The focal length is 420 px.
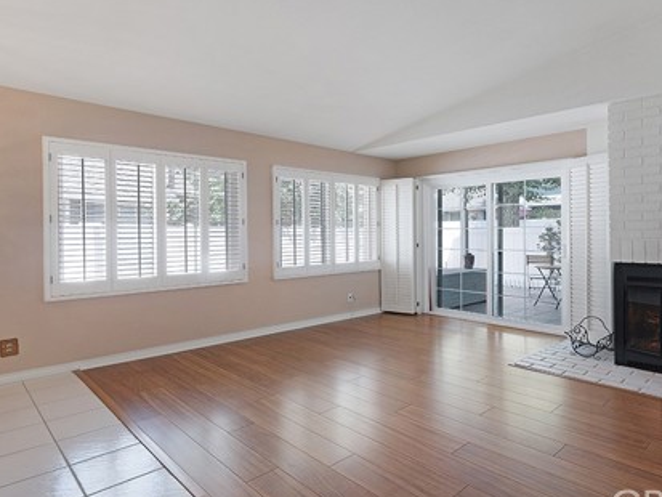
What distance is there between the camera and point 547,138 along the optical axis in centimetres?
460

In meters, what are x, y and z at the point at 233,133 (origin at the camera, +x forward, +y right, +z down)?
(4.76, -1.05, -1.27)

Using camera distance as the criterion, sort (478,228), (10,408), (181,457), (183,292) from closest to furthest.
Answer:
(181,457)
(10,408)
(183,292)
(478,228)

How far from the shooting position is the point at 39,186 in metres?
3.72

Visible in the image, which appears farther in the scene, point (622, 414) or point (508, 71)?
point (508, 71)

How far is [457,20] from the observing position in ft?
10.0

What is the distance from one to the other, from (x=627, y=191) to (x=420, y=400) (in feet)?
8.16

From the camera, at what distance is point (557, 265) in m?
4.71

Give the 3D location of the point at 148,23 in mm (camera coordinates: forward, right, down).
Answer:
(2878, -1179, -1480)

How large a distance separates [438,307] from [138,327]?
383 cm

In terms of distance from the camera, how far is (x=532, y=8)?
295 centimetres

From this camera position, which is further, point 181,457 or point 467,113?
point 467,113

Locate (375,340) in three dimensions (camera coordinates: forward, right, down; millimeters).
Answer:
(4643, 516, 1008)

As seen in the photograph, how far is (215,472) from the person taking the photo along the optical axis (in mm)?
2196

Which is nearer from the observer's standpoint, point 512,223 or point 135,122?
point 135,122

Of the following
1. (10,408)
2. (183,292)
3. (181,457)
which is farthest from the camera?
(183,292)

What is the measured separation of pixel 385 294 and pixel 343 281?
0.77 metres

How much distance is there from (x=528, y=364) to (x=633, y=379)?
783 mm

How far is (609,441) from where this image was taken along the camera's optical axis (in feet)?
7.35

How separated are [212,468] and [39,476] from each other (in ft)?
2.71

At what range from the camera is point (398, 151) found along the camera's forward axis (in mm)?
5695

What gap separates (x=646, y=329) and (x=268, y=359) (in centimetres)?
332

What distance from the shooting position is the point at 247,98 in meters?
4.00
